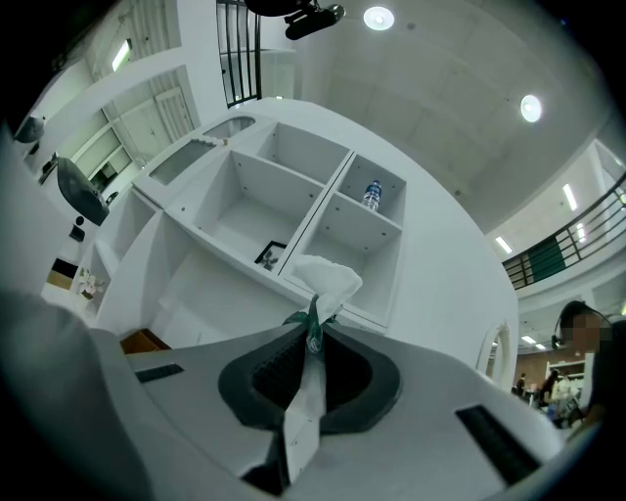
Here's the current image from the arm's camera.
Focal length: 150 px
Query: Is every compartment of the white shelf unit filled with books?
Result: No, the shelf compartments are mostly empty.
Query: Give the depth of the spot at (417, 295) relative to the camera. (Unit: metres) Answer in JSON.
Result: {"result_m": 0.592}
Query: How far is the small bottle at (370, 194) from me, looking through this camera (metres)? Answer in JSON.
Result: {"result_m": 0.529}
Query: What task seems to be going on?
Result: A gripper seems to be holding a white, tissue-like item in front of a white shelf unit.
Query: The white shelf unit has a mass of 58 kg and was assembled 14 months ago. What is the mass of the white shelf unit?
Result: The white shelf unit has a mass of 58 kg.
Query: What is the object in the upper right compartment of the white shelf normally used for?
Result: Holding drinking water
